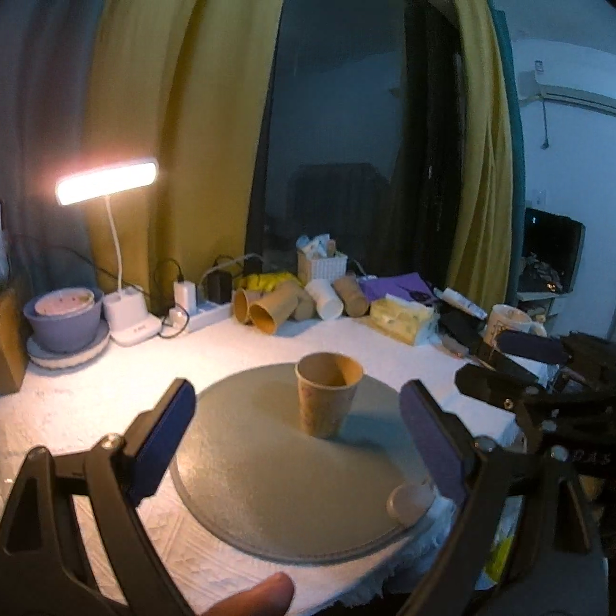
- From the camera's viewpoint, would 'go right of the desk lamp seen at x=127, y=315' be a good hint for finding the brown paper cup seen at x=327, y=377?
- Yes
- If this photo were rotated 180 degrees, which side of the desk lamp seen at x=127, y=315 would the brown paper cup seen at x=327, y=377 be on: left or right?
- Left
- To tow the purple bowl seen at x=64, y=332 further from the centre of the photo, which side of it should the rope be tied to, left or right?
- Left
